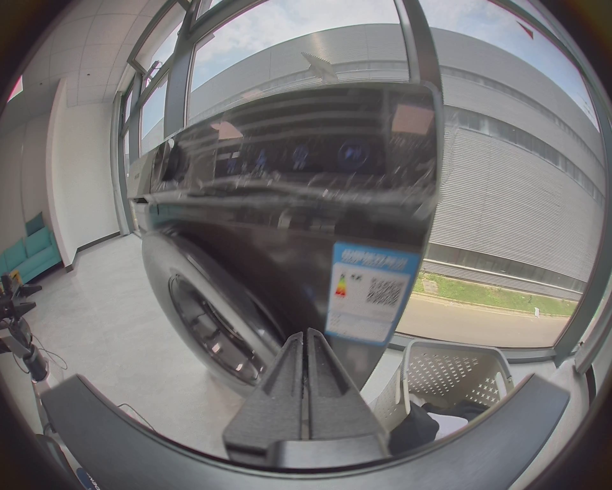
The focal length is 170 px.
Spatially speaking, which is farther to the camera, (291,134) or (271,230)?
(271,230)

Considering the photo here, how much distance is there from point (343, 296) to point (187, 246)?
7.25 inches

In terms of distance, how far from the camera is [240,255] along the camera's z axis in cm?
17.4

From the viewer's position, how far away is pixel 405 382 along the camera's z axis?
0.941ft

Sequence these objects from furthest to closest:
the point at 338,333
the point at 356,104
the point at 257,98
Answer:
1. the point at 338,333
2. the point at 257,98
3. the point at 356,104

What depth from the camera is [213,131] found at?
0.444 ft

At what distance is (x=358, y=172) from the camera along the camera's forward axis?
0.097m

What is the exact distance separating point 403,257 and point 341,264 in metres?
0.049

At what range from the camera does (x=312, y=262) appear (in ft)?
0.466

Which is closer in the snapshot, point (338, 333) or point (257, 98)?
point (257, 98)

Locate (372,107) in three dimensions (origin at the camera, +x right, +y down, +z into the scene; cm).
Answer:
(4.4, -9.1, 8.5)

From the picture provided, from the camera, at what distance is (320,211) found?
0.383 ft

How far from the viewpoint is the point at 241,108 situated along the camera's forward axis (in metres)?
0.121

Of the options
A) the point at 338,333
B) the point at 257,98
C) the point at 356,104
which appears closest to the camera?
the point at 356,104

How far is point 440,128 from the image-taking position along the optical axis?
73 mm

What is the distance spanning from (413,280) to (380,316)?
4.6 cm

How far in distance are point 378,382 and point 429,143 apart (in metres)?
0.851

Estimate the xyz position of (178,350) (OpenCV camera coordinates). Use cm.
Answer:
(-66.2, 54.6, 63.5)

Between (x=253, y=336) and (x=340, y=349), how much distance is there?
0.332ft

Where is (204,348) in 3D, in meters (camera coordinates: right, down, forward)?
(-0.287, 0.294, 0.380)

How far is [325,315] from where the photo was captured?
0.160m

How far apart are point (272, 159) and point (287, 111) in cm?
4.1

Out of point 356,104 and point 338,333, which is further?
point 338,333
